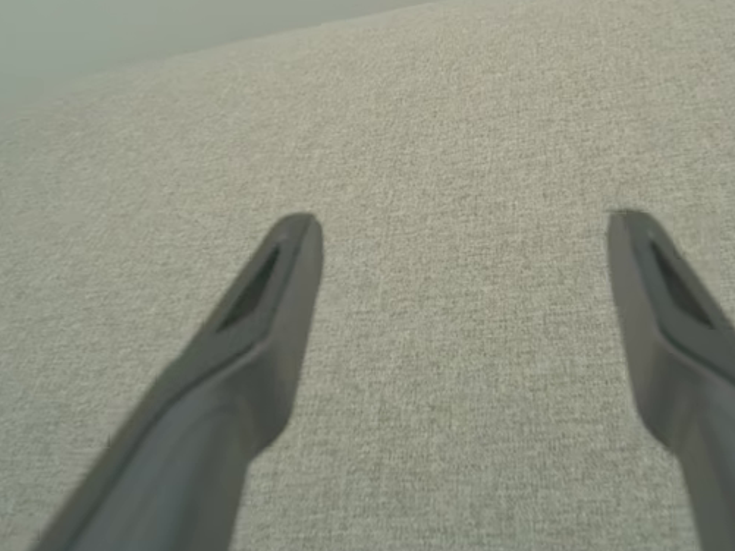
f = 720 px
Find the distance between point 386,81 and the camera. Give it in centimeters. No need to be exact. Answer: 38 centimeters
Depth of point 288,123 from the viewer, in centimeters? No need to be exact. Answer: 37 centimeters
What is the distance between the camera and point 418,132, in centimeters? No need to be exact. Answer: 33 centimeters
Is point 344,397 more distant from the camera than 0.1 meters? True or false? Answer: true
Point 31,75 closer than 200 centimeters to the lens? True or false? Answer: true
